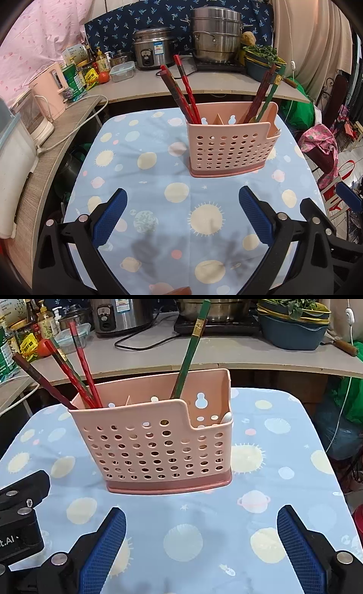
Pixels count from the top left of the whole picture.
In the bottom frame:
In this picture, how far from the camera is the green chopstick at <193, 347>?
about 22.2 cm
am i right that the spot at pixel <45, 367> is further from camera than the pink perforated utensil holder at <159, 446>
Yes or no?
yes
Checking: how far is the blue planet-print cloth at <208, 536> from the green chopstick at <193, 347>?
about 21.5 cm
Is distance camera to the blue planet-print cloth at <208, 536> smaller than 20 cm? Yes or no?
no
